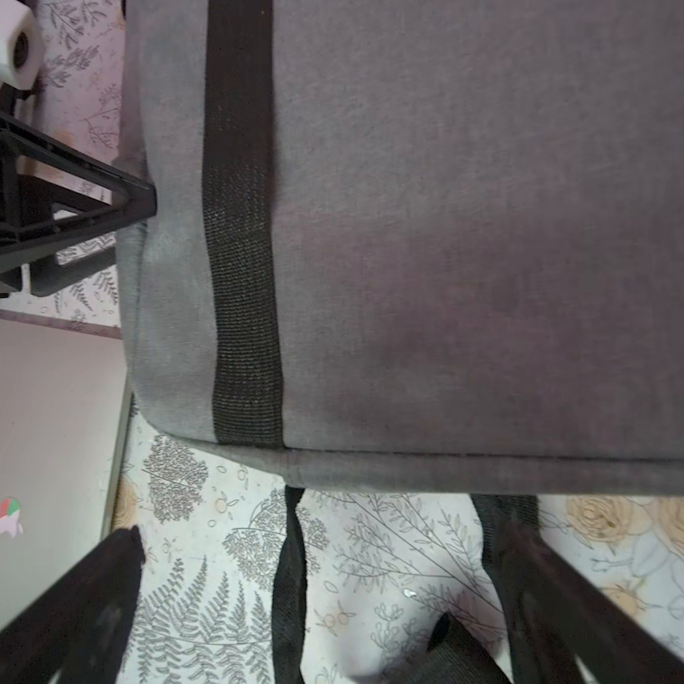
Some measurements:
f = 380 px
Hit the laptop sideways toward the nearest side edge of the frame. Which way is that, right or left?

left

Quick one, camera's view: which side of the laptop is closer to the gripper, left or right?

right

